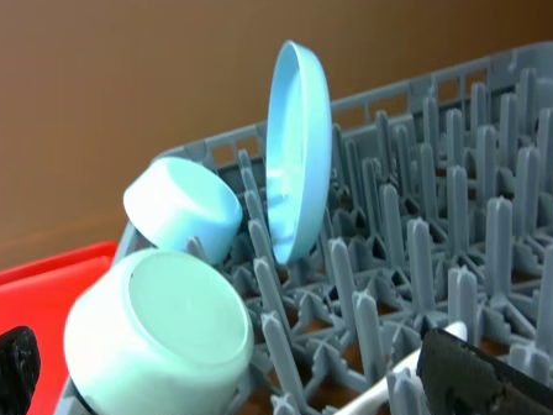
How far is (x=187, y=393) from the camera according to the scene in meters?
0.204

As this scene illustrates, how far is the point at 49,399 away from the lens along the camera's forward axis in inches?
12.63

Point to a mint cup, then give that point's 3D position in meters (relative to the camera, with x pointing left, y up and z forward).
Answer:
[158,337], at (0.063, -0.069, 0.207)

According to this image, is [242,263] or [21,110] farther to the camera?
[21,110]

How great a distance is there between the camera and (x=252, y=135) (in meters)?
0.500

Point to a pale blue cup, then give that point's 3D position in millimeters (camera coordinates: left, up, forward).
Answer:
(184, 208), at (80, 0, 341)

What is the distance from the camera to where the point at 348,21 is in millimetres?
553

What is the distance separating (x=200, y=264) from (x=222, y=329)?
52mm

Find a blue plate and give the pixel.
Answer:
(298, 152)

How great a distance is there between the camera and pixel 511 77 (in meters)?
0.508

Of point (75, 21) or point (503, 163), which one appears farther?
point (75, 21)

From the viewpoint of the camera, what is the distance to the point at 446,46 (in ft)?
1.918

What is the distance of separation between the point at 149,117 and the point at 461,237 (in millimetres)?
437

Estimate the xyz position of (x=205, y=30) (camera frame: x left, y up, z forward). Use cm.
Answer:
(9.7, 24.1, 53.2)

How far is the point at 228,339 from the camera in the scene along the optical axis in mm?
239

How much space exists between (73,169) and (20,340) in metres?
0.585

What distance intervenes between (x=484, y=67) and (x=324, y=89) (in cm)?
31.7

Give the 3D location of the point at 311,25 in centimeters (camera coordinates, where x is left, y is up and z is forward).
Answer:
(-4.7, 24.8, 54.9)

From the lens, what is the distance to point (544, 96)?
0.501m

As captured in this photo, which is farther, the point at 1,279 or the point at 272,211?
the point at 1,279
